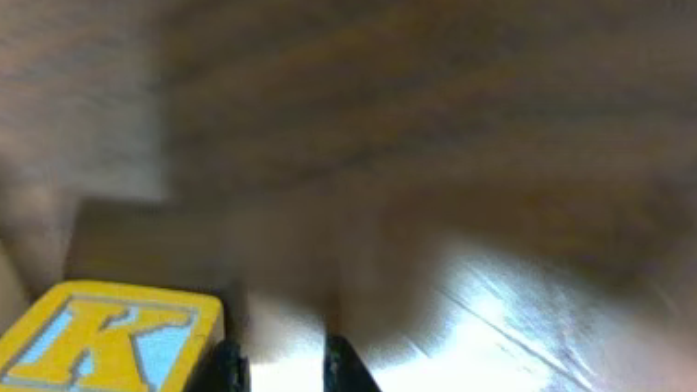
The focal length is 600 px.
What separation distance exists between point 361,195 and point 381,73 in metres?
0.018

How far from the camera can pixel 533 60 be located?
0.267 ft

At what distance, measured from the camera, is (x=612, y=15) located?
0.258ft

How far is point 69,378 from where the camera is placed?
0.252 ft

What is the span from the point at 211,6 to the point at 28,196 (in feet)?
0.147

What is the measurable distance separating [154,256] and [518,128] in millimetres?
59

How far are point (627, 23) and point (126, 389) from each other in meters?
0.079

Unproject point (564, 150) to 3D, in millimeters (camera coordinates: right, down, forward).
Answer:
(29, -6, 86)

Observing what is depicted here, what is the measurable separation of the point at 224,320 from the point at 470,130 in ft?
0.164

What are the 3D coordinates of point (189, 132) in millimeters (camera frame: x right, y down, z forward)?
(-24, -10, 88)

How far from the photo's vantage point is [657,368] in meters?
0.097

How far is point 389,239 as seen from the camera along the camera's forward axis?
92 millimetres

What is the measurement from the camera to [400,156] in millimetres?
87

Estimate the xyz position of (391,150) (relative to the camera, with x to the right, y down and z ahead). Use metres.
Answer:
(0.006, -0.007, 0.087)

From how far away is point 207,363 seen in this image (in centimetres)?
8.3

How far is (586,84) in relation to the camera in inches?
3.23

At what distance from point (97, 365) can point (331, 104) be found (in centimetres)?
4.9

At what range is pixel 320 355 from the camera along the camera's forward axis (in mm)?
101
